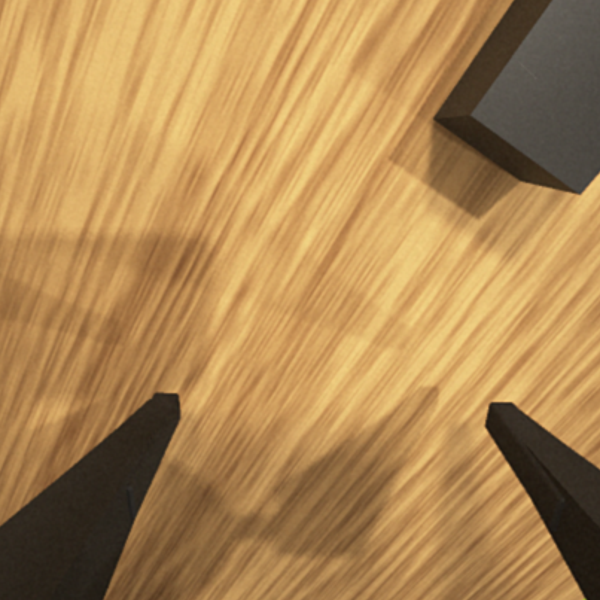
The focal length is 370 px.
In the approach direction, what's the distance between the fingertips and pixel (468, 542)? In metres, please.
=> 0.026m
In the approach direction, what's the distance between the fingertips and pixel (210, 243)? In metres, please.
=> 0.022m
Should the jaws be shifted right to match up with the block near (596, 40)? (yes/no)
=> Yes
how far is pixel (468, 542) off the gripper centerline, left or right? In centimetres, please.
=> Right: 6.0cm
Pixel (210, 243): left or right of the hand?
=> Left
